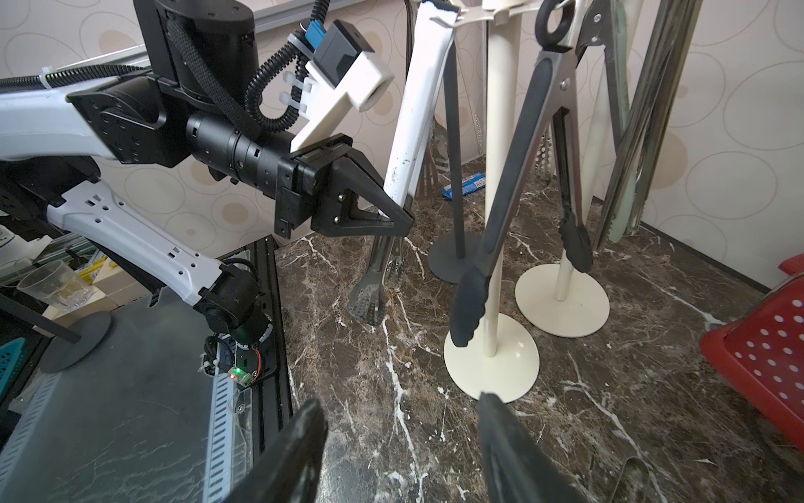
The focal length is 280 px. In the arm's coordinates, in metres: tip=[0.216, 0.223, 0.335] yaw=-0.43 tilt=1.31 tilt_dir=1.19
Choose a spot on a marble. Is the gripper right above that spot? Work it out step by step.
Marble: at (629, 393)
Where the gripper would land: below the picture
Offset right in the picture ≈ 0.241 m
Offset up in the picture ≈ 0.122 m
Picture right, in the arm's axes = (cos(yaw), sin(yaw)) = (cos(-0.43), sin(-0.43)) = (0.909, -0.417)
Picture up, in the arm's axes = (-sin(yaw), cos(yaw)) = (0.417, 0.909)
Move = offset right × picture right + offset up × picture up = 0.241 × (0.909, -0.417) + 0.122 × (0.417, 0.909) = (0.270, 0.010) m
Target = tip + move = (0.216, 0.223) + (0.270, 0.010) = (0.486, 0.233) m
Distance to move = √(0.270² + 0.010²) = 0.270 m
Lined up (within 0.02 m)? 0.270 ≥ 0.02, so no
